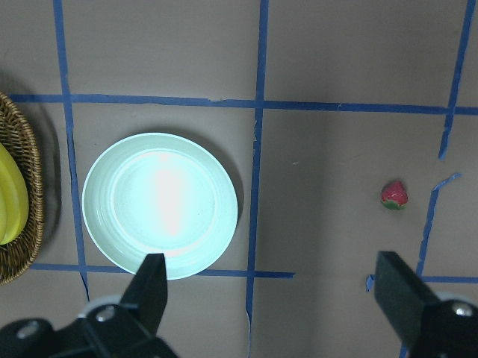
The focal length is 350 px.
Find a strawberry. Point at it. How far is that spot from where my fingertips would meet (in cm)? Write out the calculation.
Where the fingertips would meet: pixel (270, 262), depth ≈ 15.9 cm
Strawberry: pixel (393, 195), depth ≈ 43.7 cm
Forward = object depth − fingertip depth = 43.7 − 15.9 = 27.8 cm
Right of the fingertips ≈ 17.5 cm
Down from the fingertips ≈ -1.6 cm
Total distance = √(forward² + right² + down²) = √(27.8² + 17.5² + (-1.6)²) = 32.9 cm
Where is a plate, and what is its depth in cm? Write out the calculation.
Position in the image: (158, 194)
Edge pixels: (83, 191), (237, 218)
Size in pixels = √((237 − 83)² + (218 − 191)²) = 156 px
Real size ≈ 19.7 cm
Depth = focal length × real size / size in pixels = 350 × 19.7 / 156 = 44.2 cm
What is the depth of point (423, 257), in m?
0.490
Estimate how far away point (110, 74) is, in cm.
42.3
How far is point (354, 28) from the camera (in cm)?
40.8
